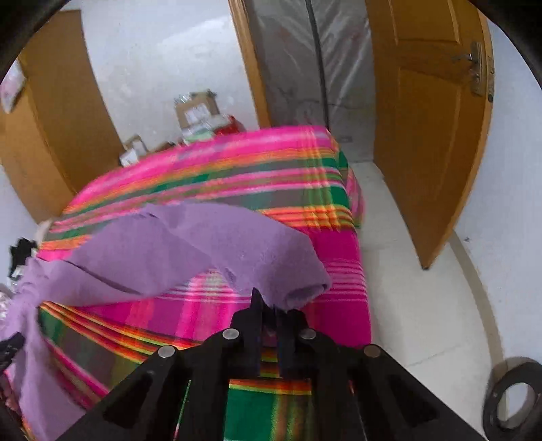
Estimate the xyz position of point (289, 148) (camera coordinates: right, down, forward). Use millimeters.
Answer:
(33, -140, 303)

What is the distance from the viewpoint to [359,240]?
1.033 m

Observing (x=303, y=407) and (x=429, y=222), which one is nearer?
(x=303, y=407)

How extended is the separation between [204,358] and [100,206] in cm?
45.3

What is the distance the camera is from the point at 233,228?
16.9 cm

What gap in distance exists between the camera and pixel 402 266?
0.873m

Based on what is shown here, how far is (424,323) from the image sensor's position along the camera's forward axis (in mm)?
662

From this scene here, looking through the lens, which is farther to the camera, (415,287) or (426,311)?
(415,287)

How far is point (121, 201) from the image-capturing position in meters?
0.318

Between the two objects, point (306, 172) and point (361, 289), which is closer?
point (361, 289)

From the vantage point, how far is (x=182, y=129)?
952 millimetres

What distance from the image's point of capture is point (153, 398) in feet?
0.131

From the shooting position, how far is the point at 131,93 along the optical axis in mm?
842

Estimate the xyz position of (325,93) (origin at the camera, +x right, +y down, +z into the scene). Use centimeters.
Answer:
(38.5, -98.9, 112.7)

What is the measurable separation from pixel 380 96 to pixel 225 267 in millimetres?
1503

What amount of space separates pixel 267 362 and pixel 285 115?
148.7 cm

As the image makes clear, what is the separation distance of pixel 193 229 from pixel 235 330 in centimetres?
12.9

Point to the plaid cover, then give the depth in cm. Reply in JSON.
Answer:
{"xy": [271, 175], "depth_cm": 25.6}
